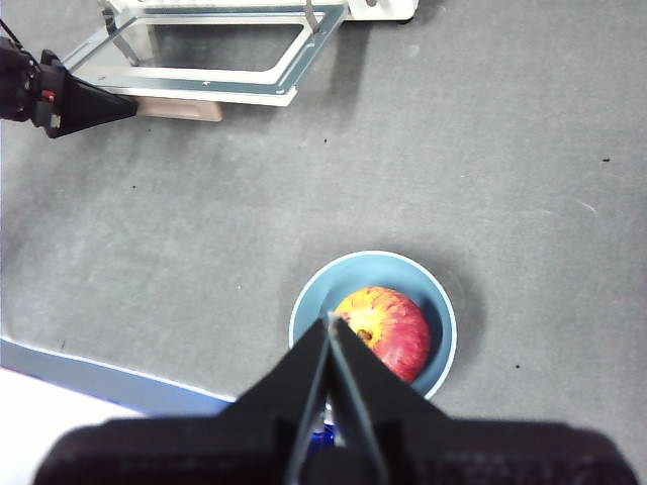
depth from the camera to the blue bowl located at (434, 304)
~34.5 centimetres

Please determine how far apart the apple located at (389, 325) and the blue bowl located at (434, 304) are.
~5.2 centimetres

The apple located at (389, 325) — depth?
~31.1 centimetres

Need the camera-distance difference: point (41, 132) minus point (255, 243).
~13.0 centimetres

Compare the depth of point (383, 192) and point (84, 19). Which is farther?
point (84, 19)

